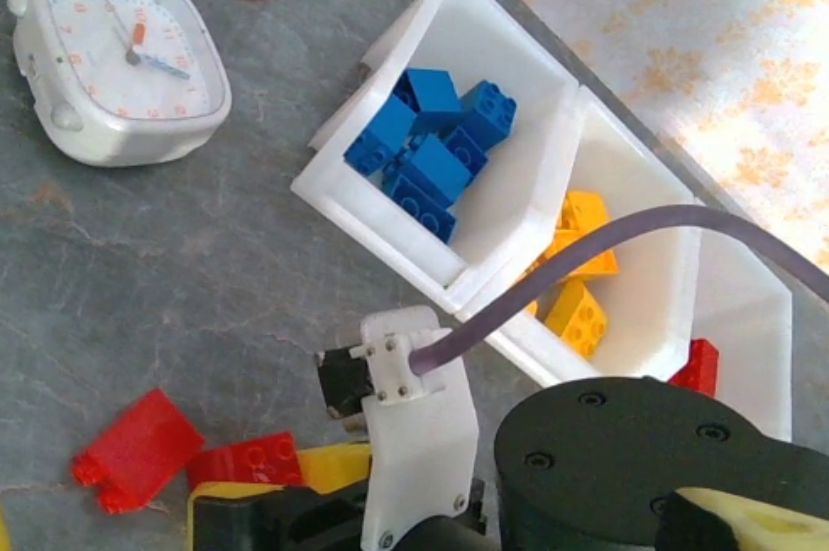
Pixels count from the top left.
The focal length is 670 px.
The gap from the gripper tips to the block seen at (577, 320) is around 373 millimeters.
To line the gripper up with the red lego seen at (146, 448), it needs to move 73 millimeters to the left.
The blue lego seen at (488, 109) is located 390 millimeters from the end effector's fingertips.
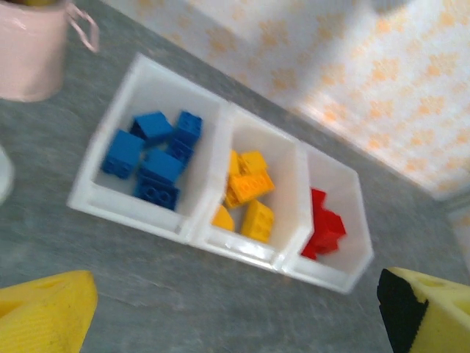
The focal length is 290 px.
The gap from the gripper tips to the block seen at (123, 156) is around 251 millimeters.
To line the gripper up with the blue lego seen at (152, 126), it needs to move 100 millimeters to the left.
